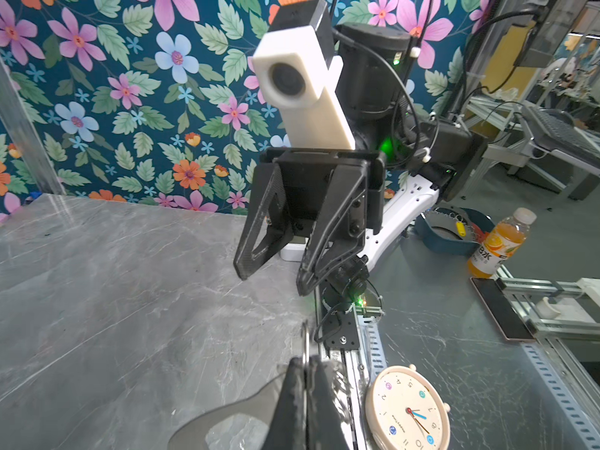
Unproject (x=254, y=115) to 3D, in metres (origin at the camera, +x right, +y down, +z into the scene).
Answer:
(-0.113, -0.252, 0.625)

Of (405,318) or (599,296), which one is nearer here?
(405,318)

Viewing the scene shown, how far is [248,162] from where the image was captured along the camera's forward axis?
0.703m

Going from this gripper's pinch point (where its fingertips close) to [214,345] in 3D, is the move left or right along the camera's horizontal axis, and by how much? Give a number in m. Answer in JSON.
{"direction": "left", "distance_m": 0.156}

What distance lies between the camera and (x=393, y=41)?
203mm

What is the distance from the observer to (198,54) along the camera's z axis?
1.798 feet

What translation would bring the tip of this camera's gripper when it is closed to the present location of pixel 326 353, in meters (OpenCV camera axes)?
(0.049, 0.178, 0.385)

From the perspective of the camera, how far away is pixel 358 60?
0.678 ft

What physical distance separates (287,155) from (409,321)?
0.504 metres

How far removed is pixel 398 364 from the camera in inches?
18.80

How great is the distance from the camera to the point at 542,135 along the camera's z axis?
455mm

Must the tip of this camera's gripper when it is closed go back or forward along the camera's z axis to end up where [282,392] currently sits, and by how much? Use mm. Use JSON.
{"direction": "back", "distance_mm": 18}

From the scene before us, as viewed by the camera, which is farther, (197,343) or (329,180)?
(197,343)

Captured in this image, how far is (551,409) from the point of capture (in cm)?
45.7

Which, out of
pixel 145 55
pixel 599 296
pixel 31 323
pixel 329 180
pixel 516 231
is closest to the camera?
pixel 329 180

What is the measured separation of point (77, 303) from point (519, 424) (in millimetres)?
827

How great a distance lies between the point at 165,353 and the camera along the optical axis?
0.436 metres

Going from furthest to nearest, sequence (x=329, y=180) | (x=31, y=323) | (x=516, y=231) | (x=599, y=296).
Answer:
(x=599, y=296) > (x=516, y=231) > (x=31, y=323) > (x=329, y=180)

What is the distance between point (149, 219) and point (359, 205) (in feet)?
2.132

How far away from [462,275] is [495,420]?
1.099 feet

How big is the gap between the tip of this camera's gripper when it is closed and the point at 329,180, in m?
0.120

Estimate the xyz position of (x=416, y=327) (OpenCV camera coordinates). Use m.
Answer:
(0.257, 0.211, 0.543)

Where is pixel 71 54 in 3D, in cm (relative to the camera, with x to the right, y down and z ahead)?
(-47.9, -33.7, 54.6)

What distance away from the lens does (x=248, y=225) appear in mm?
167

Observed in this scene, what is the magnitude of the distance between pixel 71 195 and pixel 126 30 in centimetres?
48.3

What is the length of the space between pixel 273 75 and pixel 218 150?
23.00 inches
